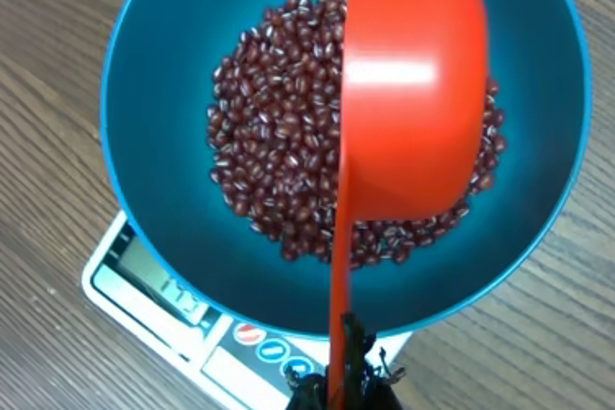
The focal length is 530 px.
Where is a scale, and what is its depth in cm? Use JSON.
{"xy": [229, 356], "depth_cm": 25.8}
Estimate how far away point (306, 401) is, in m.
0.080
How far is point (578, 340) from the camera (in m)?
0.262
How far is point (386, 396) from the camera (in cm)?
8.3
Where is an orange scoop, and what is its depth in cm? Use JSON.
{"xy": [416, 23], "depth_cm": 10.3}
